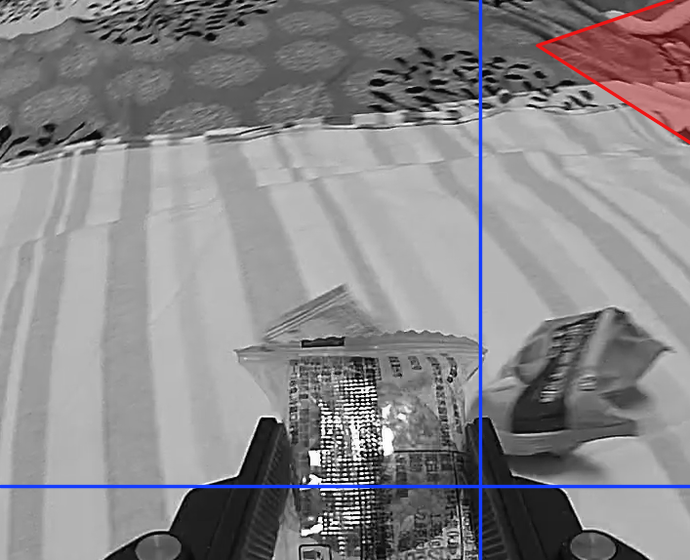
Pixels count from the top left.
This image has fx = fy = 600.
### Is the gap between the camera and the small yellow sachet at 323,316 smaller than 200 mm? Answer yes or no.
no

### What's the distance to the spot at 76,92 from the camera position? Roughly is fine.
around 687 mm

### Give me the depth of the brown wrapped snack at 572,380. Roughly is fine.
around 234 mm

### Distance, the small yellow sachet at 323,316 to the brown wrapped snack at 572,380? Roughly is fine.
around 131 mm

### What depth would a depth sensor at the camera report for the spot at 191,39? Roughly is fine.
around 808 mm

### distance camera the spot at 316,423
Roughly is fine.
around 121 mm

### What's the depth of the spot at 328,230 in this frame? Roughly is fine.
around 392 mm

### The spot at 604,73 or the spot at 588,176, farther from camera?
the spot at 604,73

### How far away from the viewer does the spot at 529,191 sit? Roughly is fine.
around 439 mm

